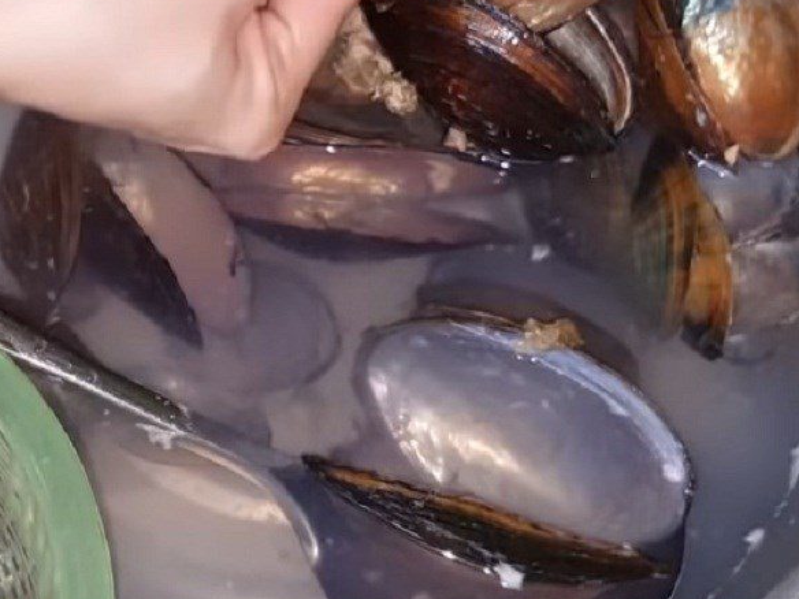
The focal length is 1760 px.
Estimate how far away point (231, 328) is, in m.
0.80
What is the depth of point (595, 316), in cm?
81.2
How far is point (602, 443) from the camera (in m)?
0.78
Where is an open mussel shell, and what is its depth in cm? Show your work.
Position in the image: (487, 534)
Edges: (307, 465), (665, 577)
Apparent span = sqrt((665 - 307)**2 + (577 - 465)**2) = 375 px
Actual span ~ 16.0 cm
Depth = focal length * actual span / apparent span = 1760 * 16.0 / 375 = 75.1 cm
